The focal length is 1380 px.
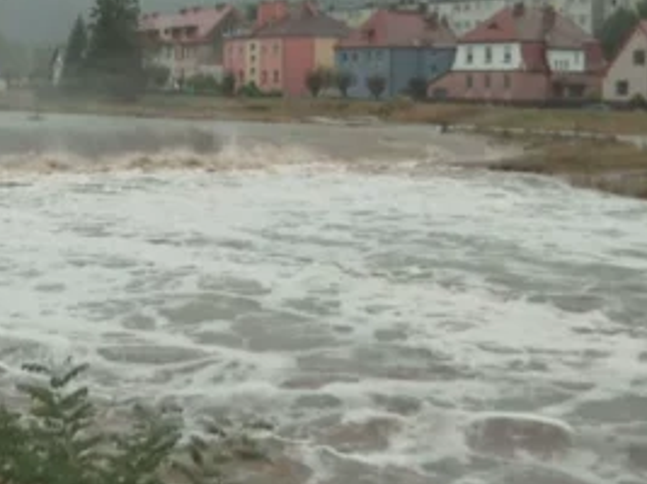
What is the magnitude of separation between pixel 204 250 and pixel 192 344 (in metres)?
9.04

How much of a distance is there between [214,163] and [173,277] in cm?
2584

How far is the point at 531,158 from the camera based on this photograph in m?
50.1

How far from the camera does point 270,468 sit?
9821 millimetres

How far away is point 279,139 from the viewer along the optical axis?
199ft

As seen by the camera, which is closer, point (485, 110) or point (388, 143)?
point (388, 143)

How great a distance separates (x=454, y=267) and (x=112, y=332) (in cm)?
804

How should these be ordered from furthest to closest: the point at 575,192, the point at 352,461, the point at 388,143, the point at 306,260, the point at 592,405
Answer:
the point at 388,143
the point at 575,192
the point at 306,260
the point at 592,405
the point at 352,461

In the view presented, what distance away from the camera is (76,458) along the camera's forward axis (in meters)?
5.42

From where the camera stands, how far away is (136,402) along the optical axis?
1195 cm

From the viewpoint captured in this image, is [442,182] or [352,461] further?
[442,182]

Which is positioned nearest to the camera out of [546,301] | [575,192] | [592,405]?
[592,405]

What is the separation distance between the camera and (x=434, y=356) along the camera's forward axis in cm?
1460

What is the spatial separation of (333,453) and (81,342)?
215 inches

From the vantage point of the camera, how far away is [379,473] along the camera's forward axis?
9865 millimetres

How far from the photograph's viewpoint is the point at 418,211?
1269 inches

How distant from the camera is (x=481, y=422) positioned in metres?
11.6

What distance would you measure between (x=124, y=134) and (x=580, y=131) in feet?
67.3

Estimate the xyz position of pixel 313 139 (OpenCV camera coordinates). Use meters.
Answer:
(-0.44, -4.61, 61.80)

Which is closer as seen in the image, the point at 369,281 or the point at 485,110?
the point at 369,281

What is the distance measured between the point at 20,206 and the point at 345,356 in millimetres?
18762

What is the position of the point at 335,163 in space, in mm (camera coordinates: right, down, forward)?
(419, -2760, 48402)

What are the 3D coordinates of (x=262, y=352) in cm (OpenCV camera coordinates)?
(-64, 116, 1466)
